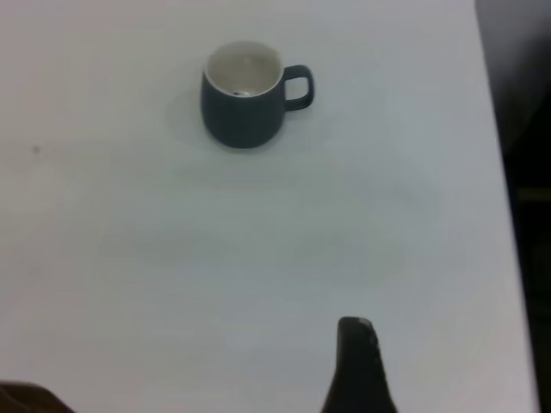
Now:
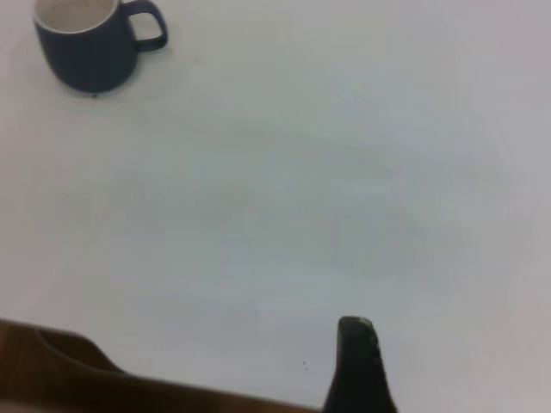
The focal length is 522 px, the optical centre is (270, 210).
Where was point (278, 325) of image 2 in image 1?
[234, 355]
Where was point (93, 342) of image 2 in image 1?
[51, 392]
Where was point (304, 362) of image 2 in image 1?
[262, 388]
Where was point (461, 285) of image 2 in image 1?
[404, 298]
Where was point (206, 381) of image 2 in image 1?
out of view
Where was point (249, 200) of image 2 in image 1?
[197, 235]
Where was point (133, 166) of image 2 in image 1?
[81, 212]
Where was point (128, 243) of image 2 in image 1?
[80, 288]
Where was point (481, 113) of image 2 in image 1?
[409, 135]
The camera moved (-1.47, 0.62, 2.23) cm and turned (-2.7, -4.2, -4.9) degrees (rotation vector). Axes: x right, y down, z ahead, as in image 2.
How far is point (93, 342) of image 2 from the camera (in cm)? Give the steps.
In image 1: (51, 392)
Lens distortion: small
With the camera's turn undone = (51, 392) rotated by (2.7, 4.2, 4.9) degrees = (84, 343)
Shift in x = 84 - 93 = -9 px, too small to triangulate
Depth by eye: about 46.3 cm
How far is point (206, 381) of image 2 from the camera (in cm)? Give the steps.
In image 1: out of view, so can't triangulate
Depth by eye: about 45.2 cm
